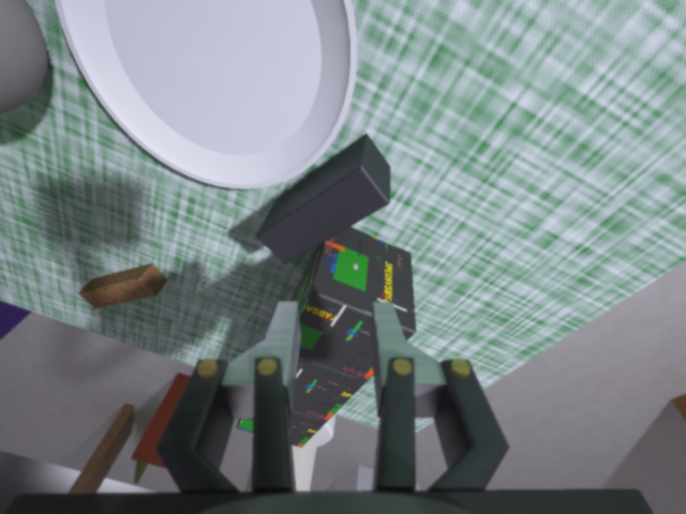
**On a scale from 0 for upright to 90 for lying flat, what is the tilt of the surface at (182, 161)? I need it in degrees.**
roughly 60 deg

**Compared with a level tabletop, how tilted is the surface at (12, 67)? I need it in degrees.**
roughly 80 deg

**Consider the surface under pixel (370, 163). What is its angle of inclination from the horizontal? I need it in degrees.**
roughly 90 deg

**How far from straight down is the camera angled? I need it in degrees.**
roughly 40 deg

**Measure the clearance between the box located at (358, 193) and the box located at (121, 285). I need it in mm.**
roughly 117 mm

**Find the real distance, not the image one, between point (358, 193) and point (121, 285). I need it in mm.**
roughly 195 mm

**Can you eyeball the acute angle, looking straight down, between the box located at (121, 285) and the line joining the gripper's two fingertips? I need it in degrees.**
roughly 21 deg

